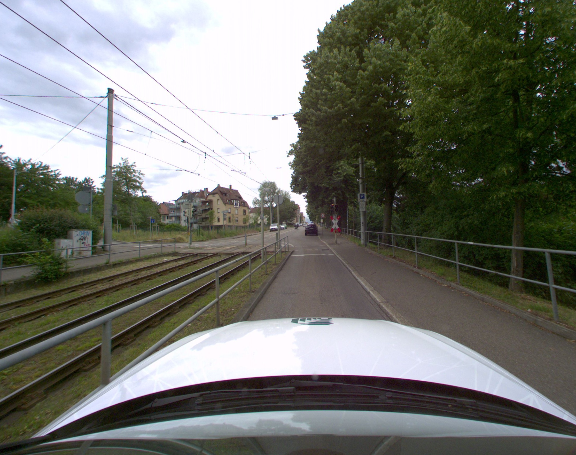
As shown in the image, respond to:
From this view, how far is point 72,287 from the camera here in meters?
8.88

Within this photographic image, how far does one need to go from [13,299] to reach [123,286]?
2737 mm

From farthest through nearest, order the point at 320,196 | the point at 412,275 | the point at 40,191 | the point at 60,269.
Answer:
the point at 40,191 → the point at 320,196 → the point at 60,269 → the point at 412,275

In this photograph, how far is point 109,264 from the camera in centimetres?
1252

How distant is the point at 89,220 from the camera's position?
1536 centimetres

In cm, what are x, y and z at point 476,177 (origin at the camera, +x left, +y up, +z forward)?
(-429, 113, 532)

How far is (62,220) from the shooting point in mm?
13458

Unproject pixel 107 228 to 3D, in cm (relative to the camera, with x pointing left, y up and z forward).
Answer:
(1136, -3, 1699)

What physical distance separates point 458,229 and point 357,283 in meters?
3.50

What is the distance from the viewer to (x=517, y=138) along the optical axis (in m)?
3.99

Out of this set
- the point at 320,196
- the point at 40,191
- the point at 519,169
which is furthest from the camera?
the point at 40,191

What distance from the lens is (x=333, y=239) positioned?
23762mm

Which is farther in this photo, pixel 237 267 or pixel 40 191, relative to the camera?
pixel 40 191

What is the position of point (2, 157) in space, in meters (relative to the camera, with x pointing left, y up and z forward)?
(46.12, 11.32, 44.74)

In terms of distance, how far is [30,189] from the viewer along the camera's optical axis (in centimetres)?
4281

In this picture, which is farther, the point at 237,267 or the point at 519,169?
the point at 237,267

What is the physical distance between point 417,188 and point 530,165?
969 centimetres

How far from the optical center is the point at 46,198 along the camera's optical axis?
44.4 metres

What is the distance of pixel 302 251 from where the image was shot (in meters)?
16.1

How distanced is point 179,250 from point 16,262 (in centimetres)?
809

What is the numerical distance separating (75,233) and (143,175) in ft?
163

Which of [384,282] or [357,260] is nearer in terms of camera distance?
[384,282]

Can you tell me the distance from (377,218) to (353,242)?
3977mm
